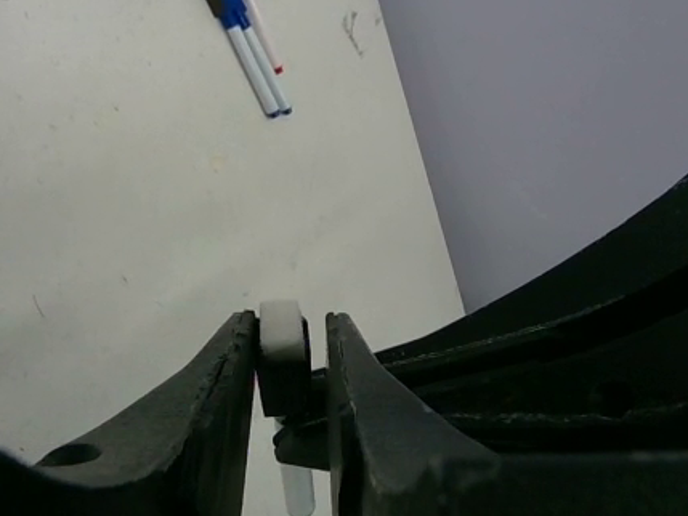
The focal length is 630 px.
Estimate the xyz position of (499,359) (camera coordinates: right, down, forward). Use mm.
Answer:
(39, 25, 160)

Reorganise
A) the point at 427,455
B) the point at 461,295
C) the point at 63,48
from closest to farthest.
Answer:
the point at 427,455 → the point at 63,48 → the point at 461,295

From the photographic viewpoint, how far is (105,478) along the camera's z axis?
64 millimetres

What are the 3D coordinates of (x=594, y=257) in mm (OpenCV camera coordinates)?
(64, 0, 162)

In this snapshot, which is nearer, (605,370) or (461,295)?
(605,370)

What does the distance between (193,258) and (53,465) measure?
1.012 feet

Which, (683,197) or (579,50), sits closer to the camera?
(683,197)

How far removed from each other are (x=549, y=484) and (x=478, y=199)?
74.6 centimetres

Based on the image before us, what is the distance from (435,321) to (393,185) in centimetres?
15.8

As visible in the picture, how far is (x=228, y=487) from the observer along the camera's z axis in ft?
0.390

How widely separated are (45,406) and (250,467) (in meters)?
0.151

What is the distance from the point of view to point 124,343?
1.055 feet

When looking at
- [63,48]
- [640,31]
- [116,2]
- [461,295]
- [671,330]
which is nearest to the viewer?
[671,330]

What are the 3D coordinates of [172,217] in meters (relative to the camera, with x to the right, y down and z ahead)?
(-0.100, -0.024, 0.362)

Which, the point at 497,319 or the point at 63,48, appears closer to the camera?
the point at 497,319

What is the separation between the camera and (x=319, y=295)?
49.0 cm

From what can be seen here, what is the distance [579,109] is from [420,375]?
0.595 metres

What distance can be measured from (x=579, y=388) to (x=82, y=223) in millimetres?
248

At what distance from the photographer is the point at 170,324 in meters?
0.351

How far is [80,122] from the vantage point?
31.3 centimetres

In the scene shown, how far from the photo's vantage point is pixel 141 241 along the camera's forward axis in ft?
1.115

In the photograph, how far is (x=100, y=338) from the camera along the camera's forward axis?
309 millimetres

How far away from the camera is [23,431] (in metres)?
0.270
